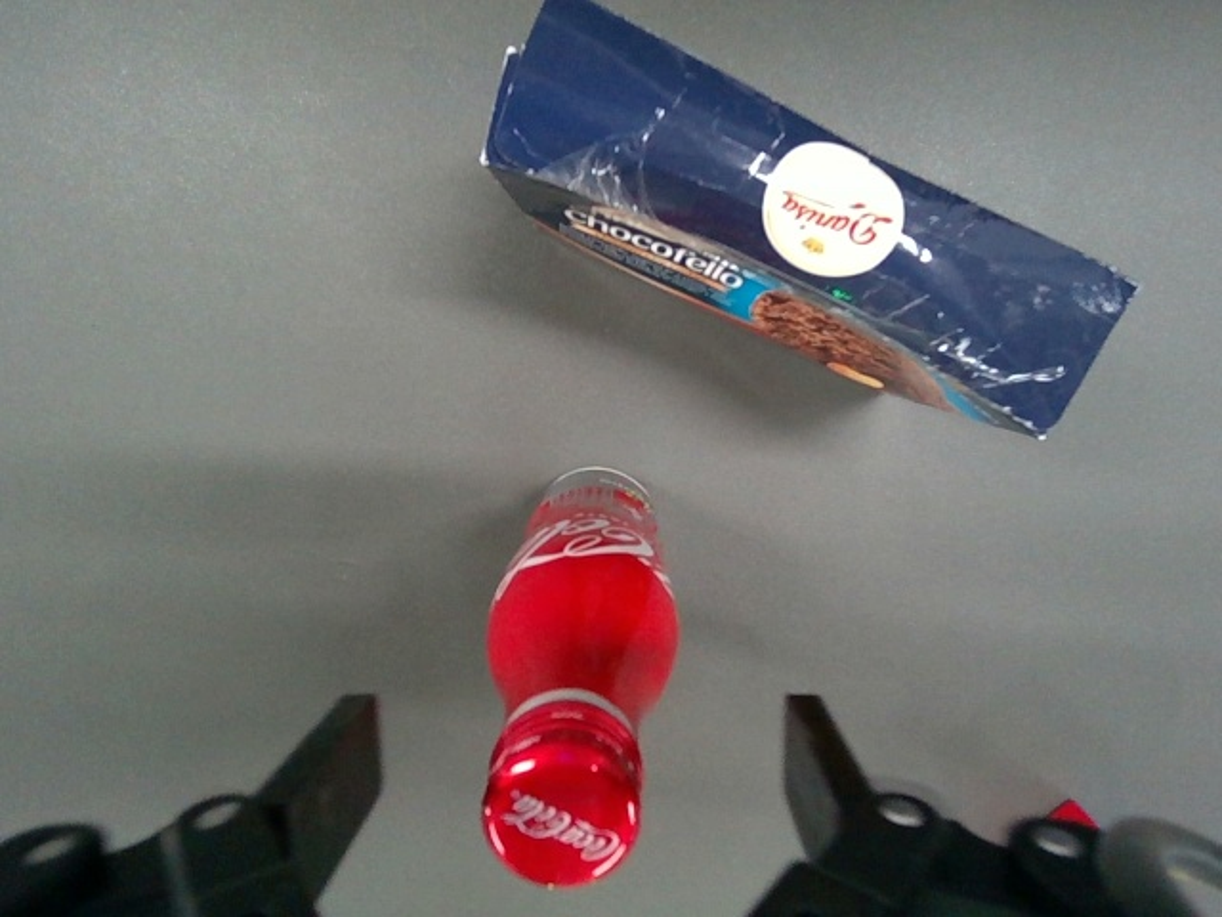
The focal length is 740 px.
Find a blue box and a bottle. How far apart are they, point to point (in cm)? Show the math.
Blue box: pixel (638, 151), depth: about 16.3 cm
Bottle: pixel (583, 621), depth: about 17.3 cm
Offset across the image: about 10.7 cm
Depth offset = 17.3 - 16.3 = 1.0 cm
Total distance = sqrt(offset across the image^2 + depth offset^2) = sqrt(10.7^2 + 1.0^2) = 10.7 cm
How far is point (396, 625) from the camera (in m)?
0.309
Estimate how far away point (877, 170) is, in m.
0.164
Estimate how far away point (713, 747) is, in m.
0.321
